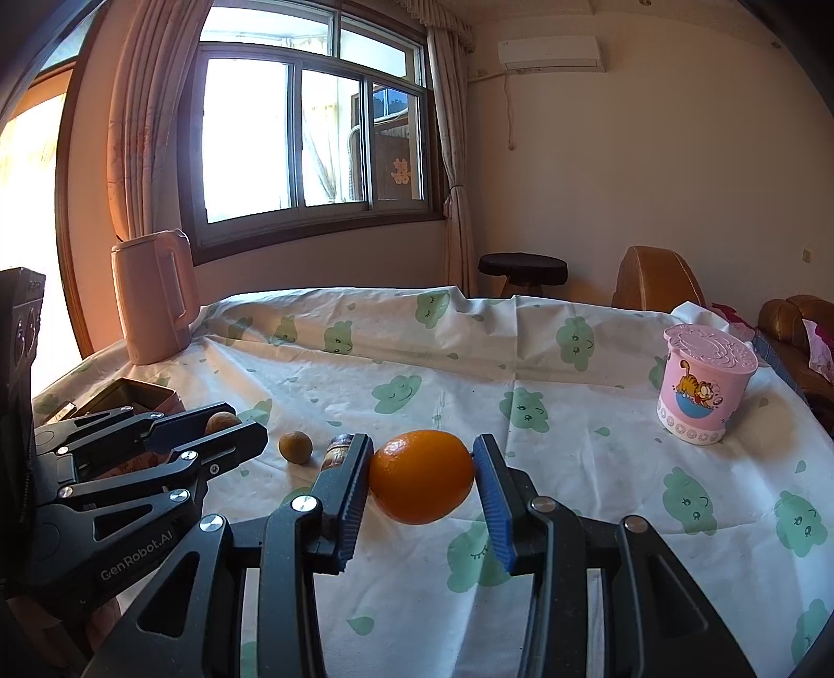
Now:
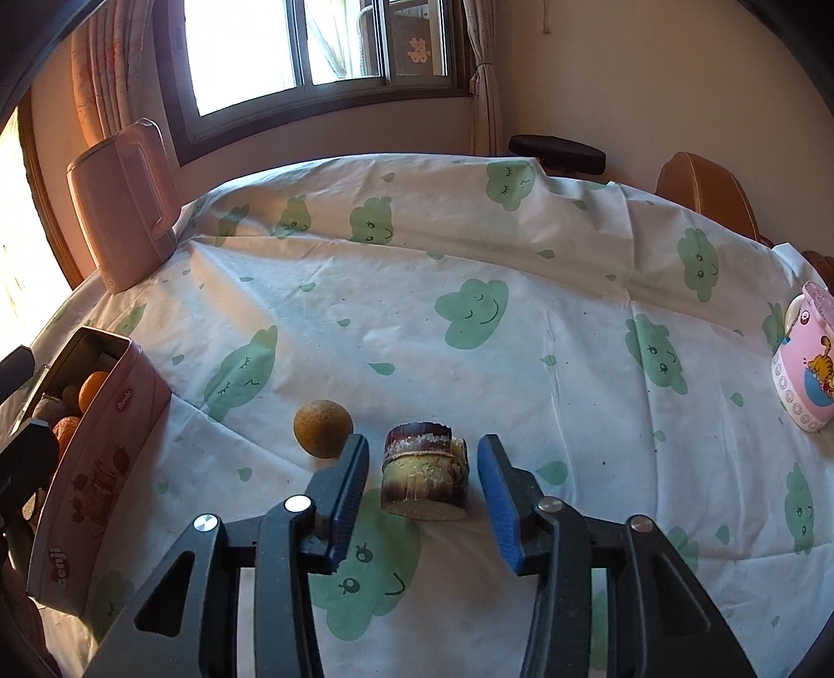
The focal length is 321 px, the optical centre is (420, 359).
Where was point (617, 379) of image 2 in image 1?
[484, 425]
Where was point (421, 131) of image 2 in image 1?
[399, 255]
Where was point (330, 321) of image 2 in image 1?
[305, 399]
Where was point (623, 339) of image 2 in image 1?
[497, 403]
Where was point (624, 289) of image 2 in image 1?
[512, 373]
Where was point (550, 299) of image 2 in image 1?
[449, 384]
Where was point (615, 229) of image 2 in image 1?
[504, 331]
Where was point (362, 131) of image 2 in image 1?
[346, 255]
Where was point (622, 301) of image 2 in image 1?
[508, 381]
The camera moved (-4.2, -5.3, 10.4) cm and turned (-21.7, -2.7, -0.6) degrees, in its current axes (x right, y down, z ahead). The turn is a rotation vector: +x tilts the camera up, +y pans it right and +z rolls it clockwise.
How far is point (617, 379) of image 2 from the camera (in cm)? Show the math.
Same point in image 1: (484, 425)
Lens distortion: too large to triangulate
Estimated depth: about 15.0 cm
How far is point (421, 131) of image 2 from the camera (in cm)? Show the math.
Same point in image 1: (399, 255)
Lens distortion: too large to triangulate
Estimated depth: about 145.3 cm
